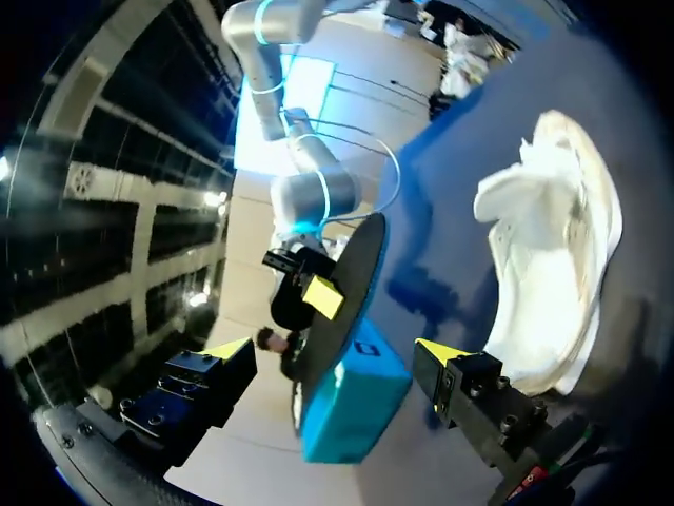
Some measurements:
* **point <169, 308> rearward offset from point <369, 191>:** 2.4 metres
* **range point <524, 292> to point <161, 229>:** 5.6 metres
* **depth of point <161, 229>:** 3.9 metres
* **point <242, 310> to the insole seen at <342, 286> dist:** 2.8 metres
